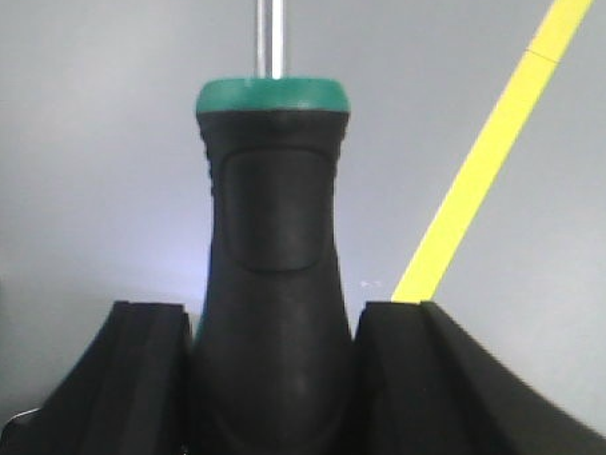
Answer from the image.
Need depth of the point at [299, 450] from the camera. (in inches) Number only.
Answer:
4.3
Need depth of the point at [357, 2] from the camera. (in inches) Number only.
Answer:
46.4
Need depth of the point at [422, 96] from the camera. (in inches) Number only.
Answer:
45.6
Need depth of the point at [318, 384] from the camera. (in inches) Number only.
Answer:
4.4
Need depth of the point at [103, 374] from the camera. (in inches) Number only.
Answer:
4.1
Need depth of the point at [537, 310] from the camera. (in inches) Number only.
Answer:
43.8
